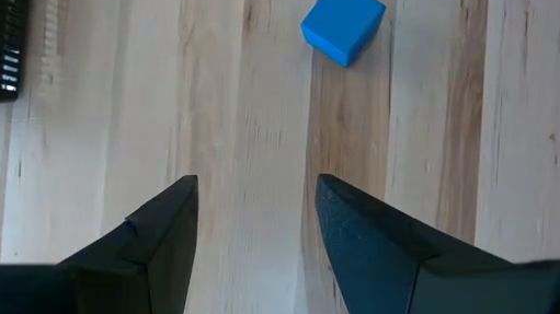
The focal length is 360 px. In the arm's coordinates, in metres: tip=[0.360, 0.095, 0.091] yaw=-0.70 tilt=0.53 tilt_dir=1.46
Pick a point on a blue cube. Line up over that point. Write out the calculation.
Blue cube: at (340, 25)
Where the gripper would land: (302, 178)
Offset right in the picture ≈ 0.024 m
Offset up in the picture ≈ 0.077 m
Picture right, in the arm's axes = (cos(yaw), sin(yaw)) = (cos(-0.70), sin(-0.70)) = (0.765, -0.644)
Picture up, in the arm's axes = (-sin(yaw), cos(yaw)) = (0.644, 0.765)
Move = offset right × picture right + offset up × picture up = 0.024 × (0.765, -0.644) + 0.077 × (0.644, 0.765) = (0.068, 0.043) m
Target = tip + move = (0.360, 0.095) + (0.068, 0.043) = (0.428, 0.138) m
Distance to move = √(0.068² + 0.043²) = 0.080 m
Lined up before moving (within 0.02 m)? 0.080 ≥ 0.02, so no
